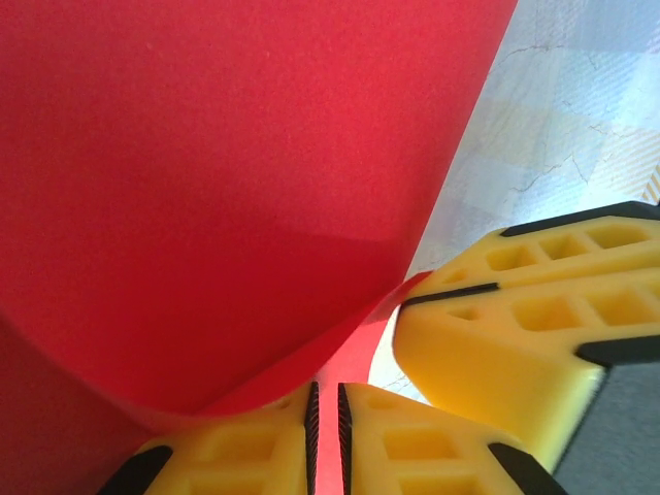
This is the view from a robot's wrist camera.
Camera distance of pixel (439, 29)? Answer: 7.7 centimetres.
Of the two, pixel (394, 423) and pixel (523, 156), which one is farther back? Answer: Pixel (523, 156).
Please tell me the depth of pixel (311, 239) as seen from the camera. Answer: 7.4 centimetres.
camera to pixel (501, 217) distance pls Answer: 14.7 centimetres.
Camera-to-pixel (559, 326) range? Answer: 7.6 centimetres.
Tell me how far into the scene pixel (373, 336) sits, measured from the camera. Answer: 10.4 centimetres.
